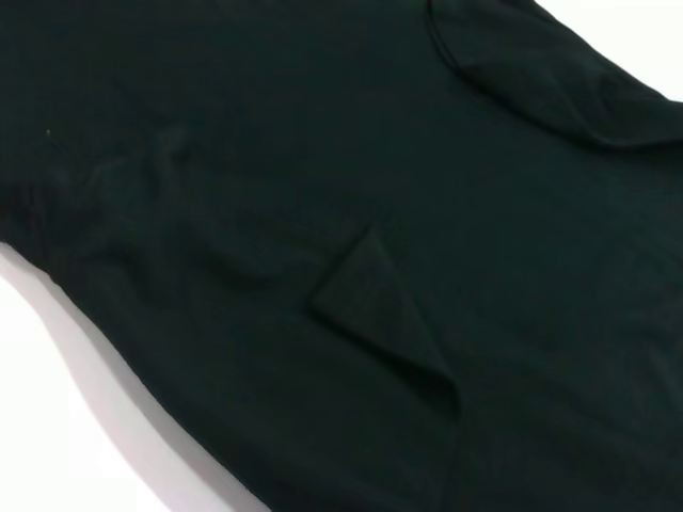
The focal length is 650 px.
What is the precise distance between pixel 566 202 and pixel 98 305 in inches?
10.26

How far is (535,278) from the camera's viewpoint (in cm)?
32.1

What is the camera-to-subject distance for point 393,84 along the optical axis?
40.7 cm

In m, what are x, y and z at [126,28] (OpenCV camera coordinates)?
(-0.121, -0.135, 0.382)

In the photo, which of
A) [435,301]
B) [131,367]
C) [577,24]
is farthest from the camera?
[577,24]

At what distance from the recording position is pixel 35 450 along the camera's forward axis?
208mm

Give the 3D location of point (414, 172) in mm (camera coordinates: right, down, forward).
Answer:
(44, -48, 358)

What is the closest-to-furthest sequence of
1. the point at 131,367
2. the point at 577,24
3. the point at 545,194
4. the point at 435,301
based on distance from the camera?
1. the point at 131,367
2. the point at 435,301
3. the point at 545,194
4. the point at 577,24

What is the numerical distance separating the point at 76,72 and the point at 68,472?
0.224 m

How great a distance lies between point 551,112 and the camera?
1.402 ft

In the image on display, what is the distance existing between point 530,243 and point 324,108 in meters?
0.138

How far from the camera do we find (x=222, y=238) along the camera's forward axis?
281 mm

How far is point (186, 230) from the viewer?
11.02 inches

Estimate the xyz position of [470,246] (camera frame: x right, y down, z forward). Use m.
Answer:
(0.068, -0.006, 0.328)

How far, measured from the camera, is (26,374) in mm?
225

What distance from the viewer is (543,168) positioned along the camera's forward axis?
394 millimetres

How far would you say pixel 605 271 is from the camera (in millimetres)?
337

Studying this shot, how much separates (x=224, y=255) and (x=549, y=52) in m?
0.324

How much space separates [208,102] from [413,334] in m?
0.175

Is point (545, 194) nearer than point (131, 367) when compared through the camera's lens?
No

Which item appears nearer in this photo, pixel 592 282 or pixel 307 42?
pixel 592 282

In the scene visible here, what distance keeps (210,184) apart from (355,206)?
0.238ft

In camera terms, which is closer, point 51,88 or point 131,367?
point 131,367
